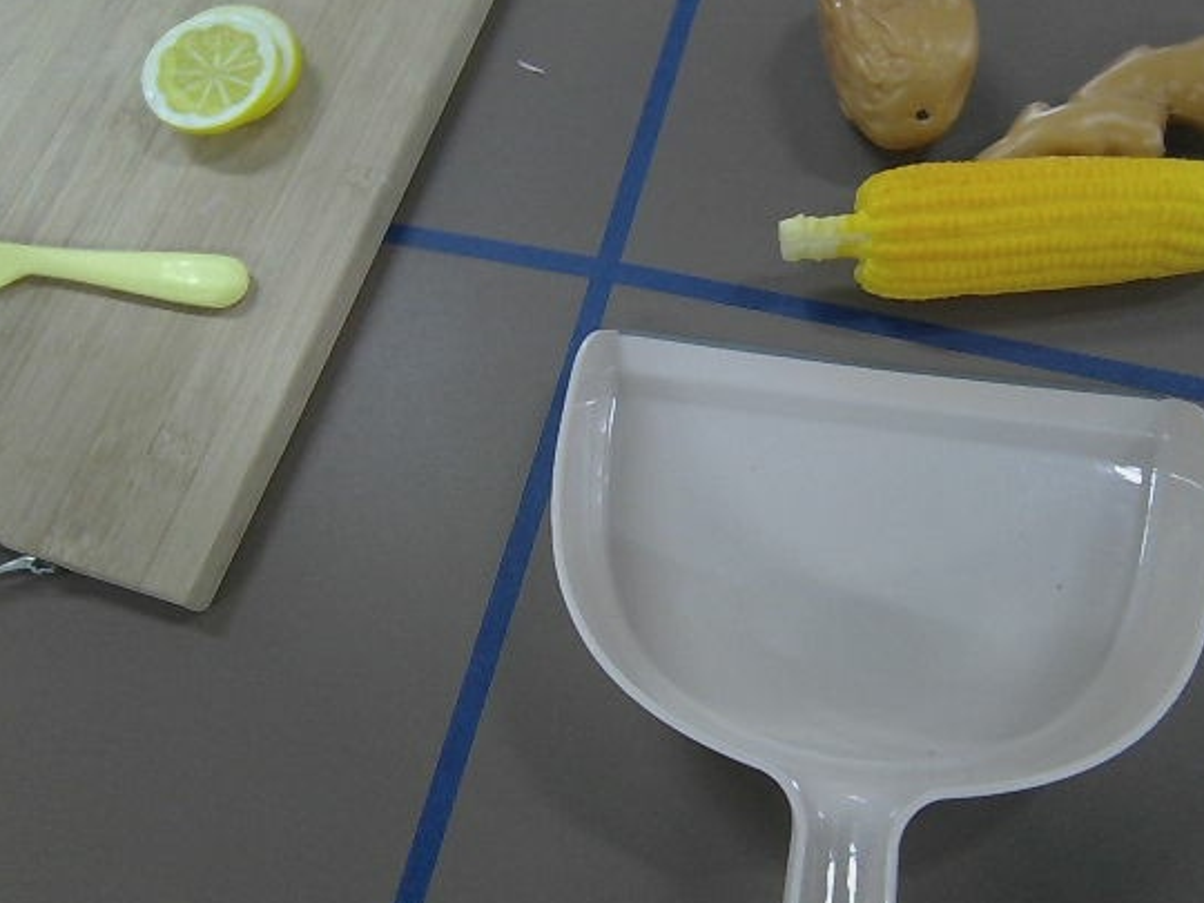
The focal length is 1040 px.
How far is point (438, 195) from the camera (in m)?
0.45
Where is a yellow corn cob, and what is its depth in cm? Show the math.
Location: (944, 228)
Edges: (1050, 157), (1059, 286)
Span in the image = √((1059 − 1050)² + (286 − 157)²) = 129 px
Actual span ≈ 4.8 cm
Distance from the camera = focal length × actual span / span in the image = 1040 × 4.8 / 129 = 38.7 cm
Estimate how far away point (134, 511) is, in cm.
39.2
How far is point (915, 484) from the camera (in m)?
0.39
